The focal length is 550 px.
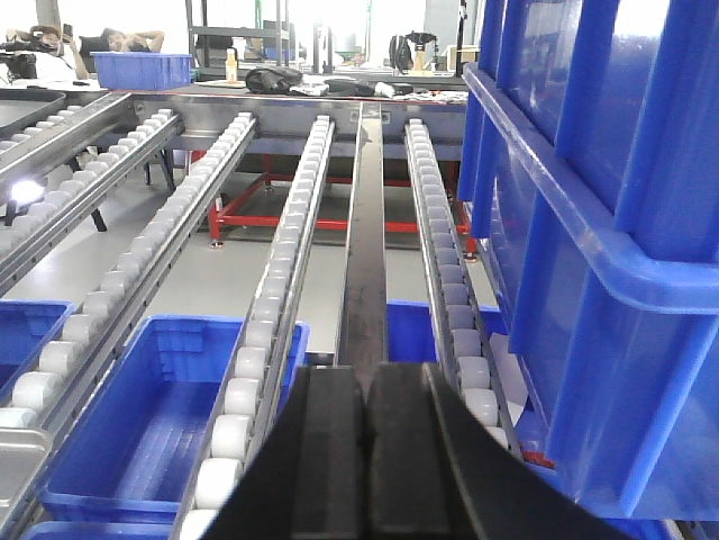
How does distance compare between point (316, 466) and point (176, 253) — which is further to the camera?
point (176, 253)

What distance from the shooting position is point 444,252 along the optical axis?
619 mm

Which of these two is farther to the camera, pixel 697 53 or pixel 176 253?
pixel 176 253

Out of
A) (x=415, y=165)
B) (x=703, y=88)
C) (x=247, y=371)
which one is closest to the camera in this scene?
(x=703, y=88)

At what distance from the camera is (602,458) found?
28.1 centimetres

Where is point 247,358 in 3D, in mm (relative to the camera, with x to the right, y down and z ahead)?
(-89, 86, 443)

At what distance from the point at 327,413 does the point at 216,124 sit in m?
1.06

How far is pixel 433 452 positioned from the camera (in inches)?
3.42

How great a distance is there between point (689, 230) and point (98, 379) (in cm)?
40.9

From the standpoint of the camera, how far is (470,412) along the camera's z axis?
9.7 cm

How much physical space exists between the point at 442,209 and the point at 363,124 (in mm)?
434

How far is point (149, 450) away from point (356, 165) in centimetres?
69.0

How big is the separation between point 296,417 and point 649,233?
187 mm

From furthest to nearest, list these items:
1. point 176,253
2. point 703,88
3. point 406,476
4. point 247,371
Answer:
1. point 176,253
2. point 247,371
3. point 703,88
4. point 406,476

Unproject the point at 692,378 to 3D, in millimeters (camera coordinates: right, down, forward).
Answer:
(141, 54, 237)

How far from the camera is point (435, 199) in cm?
76.2

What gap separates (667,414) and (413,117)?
3.182 feet

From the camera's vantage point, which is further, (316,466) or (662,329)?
(662,329)

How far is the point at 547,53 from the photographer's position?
1.338 feet

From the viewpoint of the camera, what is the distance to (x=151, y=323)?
47.56 inches

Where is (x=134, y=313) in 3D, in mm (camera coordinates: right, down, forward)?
(-217, 61, 540)

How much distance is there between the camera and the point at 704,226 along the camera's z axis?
215 mm

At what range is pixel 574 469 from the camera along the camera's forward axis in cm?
30.4
